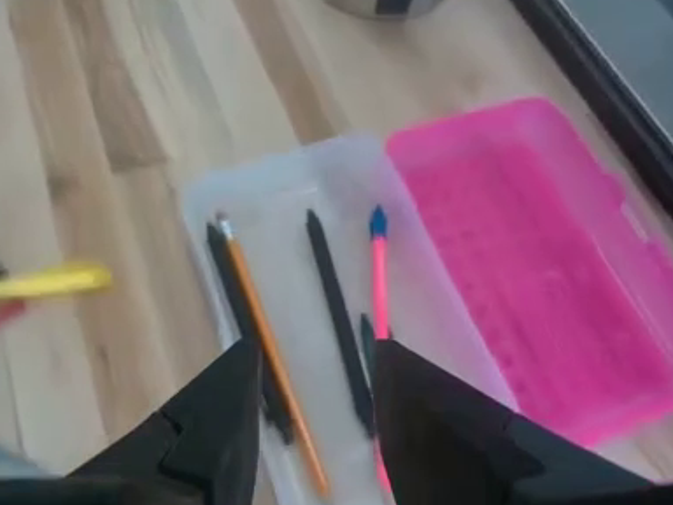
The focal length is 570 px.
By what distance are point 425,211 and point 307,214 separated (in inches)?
3.16

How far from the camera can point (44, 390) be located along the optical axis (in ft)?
0.998

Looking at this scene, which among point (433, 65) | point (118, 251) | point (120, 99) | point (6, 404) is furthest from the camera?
point (433, 65)

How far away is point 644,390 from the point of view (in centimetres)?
36.1

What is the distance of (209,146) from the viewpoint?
39.6 centimetres

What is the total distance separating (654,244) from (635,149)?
0.313 feet

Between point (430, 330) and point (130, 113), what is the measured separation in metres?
0.256

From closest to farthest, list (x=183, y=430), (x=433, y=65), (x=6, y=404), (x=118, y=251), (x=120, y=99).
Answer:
(x=183, y=430) < (x=6, y=404) < (x=118, y=251) < (x=120, y=99) < (x=433, y=65)

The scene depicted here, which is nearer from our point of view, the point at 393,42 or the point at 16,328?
the point at 16,328

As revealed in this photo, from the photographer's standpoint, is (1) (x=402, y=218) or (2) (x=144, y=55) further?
(2) (x=144, y=55)

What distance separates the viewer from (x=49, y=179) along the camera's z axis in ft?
1.194

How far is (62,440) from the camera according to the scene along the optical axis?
11.59 inches

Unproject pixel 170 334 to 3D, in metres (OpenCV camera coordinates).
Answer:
(-0.100, 0.049, 0.332)

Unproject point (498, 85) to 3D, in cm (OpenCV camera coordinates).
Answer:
(12.3, -12.9, 46.3)

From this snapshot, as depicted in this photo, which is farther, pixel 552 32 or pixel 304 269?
pixel 552 32

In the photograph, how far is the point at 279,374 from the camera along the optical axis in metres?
0.324

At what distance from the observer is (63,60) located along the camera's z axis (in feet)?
1.347

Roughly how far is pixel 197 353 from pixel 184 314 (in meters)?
0.026

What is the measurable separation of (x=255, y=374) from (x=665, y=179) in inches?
16.51

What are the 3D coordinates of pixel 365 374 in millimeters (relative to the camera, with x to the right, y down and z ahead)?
(16, 71, 336)

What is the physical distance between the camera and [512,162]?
1.393 feet

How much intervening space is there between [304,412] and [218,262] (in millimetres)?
105

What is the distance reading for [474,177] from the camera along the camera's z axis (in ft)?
1.357
